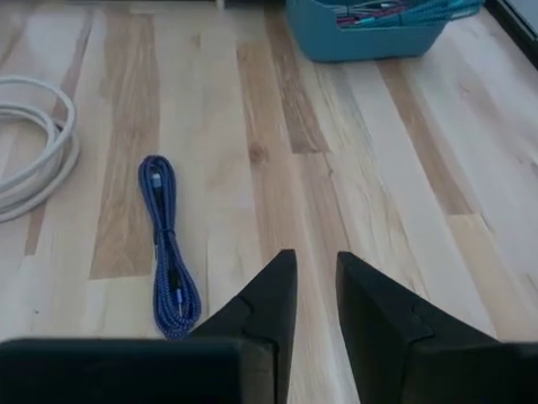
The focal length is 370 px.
Question: From the gripper's perspective, how far above or below its aim is the blue bin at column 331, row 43? (Unit: inches) Roughly is fine.
Answer: up: 3 inches

Question: depth from camera for the blue bin
(Unit: inches) Roughly is fine.
Answer: 17 inches

Question: For alignment with the blue bin, is a left correction of the hand required? Write 1 for yes and 0 for no.
Answer: 0

